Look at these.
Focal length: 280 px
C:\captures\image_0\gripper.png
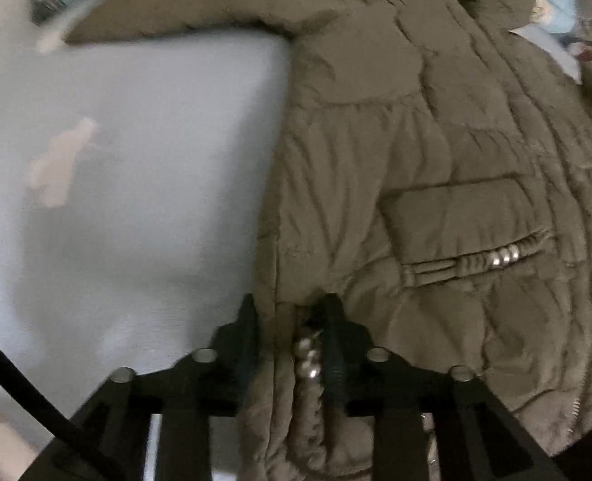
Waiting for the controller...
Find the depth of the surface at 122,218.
Approximately 0.172 metres

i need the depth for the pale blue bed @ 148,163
Approximately 0.186 metres

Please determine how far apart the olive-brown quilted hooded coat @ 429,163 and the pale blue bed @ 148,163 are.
Approximately 0.197 metres

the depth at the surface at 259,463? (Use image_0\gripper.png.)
Approximately 0.097 metres

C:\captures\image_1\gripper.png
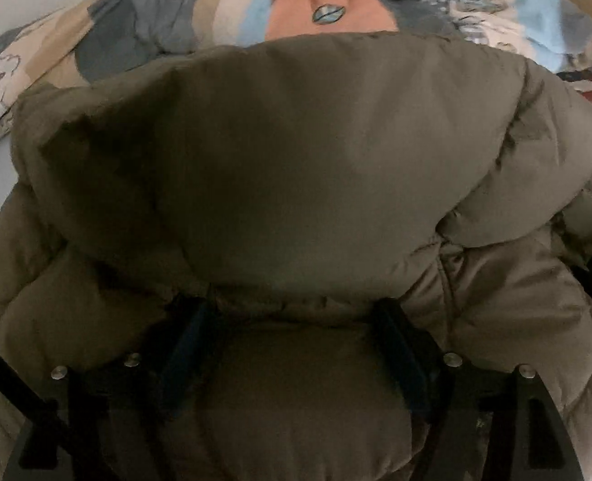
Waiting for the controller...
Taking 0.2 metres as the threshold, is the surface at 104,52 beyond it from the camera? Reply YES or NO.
YES

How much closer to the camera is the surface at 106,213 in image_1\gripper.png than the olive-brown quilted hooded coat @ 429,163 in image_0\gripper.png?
0.071 metres

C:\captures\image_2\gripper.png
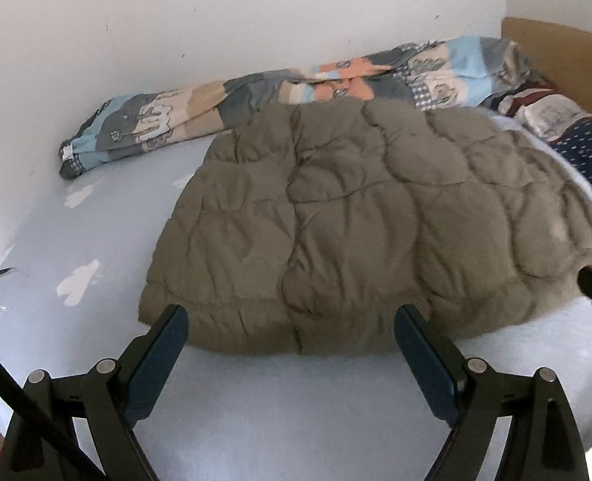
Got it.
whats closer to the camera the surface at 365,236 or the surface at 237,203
The surface at 365,236

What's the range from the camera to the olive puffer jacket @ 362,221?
Approximately 0.205 metres

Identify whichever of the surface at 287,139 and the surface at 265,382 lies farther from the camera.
The surface at 287,139

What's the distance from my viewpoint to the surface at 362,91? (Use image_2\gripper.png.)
Approximately 0.665 metres

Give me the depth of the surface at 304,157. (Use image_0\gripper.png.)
Approximately 0.144 metres

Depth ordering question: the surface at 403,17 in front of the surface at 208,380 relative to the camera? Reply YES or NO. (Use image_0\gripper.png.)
NO

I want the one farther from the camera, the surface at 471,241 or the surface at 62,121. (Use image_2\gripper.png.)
The surface at 62,121

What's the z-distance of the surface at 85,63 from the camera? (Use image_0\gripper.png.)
Approximately 0.231 metres

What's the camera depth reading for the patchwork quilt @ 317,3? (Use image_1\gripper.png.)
Approximately 0.258 metres

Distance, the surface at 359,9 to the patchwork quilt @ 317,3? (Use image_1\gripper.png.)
Approximately 0.055 metres

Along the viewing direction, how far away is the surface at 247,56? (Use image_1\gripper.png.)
Approximately 0.068 metres

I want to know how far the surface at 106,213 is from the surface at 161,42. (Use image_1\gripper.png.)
Approximately 0.346 metres

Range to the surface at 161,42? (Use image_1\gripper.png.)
Approximately 0.277 metres

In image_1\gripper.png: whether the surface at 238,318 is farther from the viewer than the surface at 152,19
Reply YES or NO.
NO

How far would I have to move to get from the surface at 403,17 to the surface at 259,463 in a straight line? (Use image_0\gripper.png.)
Approximately 0.376 metres

